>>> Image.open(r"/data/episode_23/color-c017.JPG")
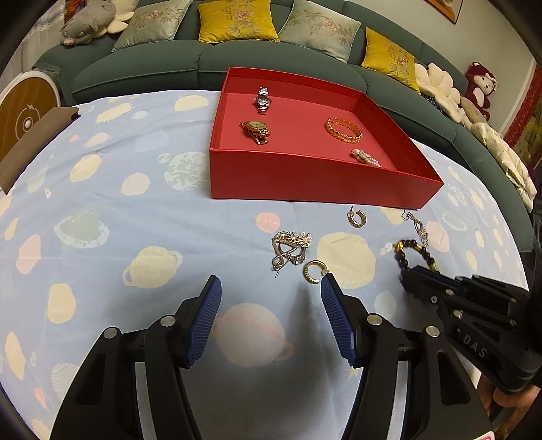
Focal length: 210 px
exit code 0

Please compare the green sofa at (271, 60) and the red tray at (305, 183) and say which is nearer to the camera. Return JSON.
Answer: {"estimate": "red tray"}
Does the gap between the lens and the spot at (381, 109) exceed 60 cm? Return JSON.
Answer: {"estimate": false}
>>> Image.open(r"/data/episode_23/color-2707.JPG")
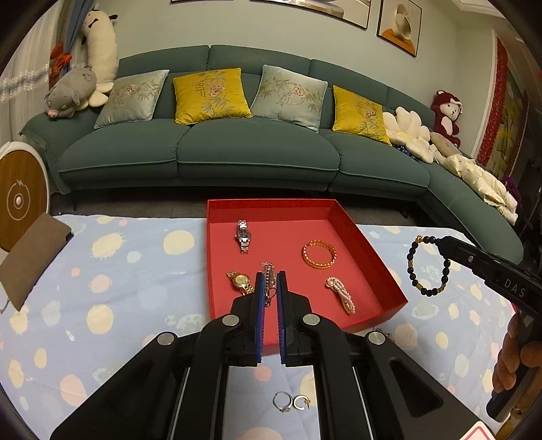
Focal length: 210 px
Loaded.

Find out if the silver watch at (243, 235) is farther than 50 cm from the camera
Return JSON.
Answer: {"estimate": false}
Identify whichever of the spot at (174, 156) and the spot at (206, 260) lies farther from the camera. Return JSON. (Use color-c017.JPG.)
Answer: {"estimate": "spot at (174, 156)"}
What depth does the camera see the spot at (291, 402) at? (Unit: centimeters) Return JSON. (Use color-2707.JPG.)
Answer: {"estimate_cm": 16.0}
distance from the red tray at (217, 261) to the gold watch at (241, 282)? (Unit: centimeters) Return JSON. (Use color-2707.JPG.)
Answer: {"estimate_cm": 5.9}
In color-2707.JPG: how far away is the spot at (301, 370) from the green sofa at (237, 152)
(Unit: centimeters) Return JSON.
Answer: {"estimate_cm": 76.3}
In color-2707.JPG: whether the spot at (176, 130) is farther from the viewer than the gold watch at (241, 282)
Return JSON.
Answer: {"estimate": true}
